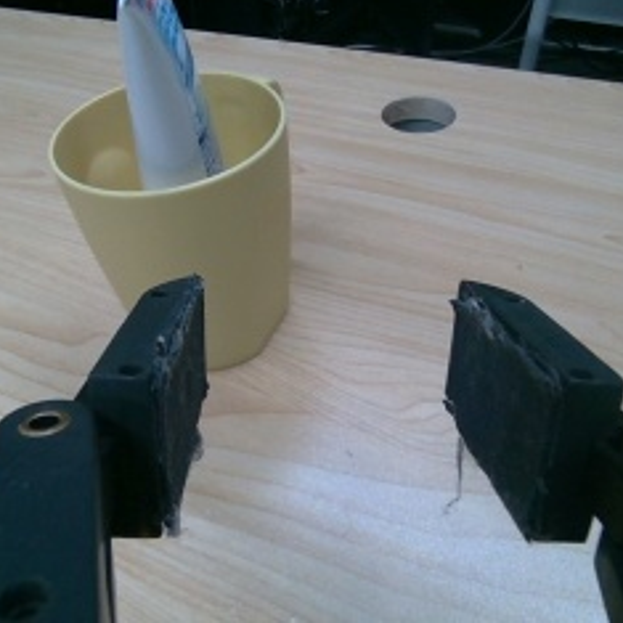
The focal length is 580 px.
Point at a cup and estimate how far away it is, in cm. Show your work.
Location: (208, 229)
Edges: (83, 231), (289, 215)
Size in the image = sqrt((289 - 83)^2 + (231 - 215)^2) = 207 px
Real size: about 7.5 cm
Distance from the camera = focal length * real size / size in the image = 580 * 7.5 / 207 = 21.0 cm
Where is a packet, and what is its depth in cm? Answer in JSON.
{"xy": [173, 125], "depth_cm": 17.2}
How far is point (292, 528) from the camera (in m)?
0.204
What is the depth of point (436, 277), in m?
0.283
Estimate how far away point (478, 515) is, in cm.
20.0
